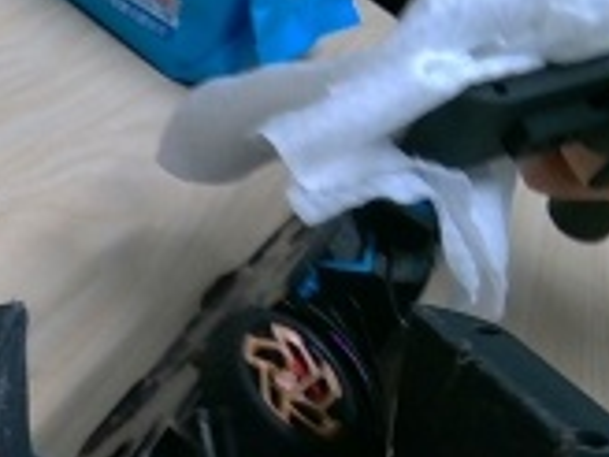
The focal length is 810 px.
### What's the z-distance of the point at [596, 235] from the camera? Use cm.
29.4 centimetres

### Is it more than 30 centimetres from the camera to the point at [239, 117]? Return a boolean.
False

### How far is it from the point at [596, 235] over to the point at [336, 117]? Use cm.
16.5 centimetres

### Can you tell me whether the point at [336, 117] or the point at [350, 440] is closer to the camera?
The point at [350, 440]

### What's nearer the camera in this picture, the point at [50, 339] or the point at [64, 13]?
The point at [50, 339]

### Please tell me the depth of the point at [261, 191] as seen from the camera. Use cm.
27.6 centimetres

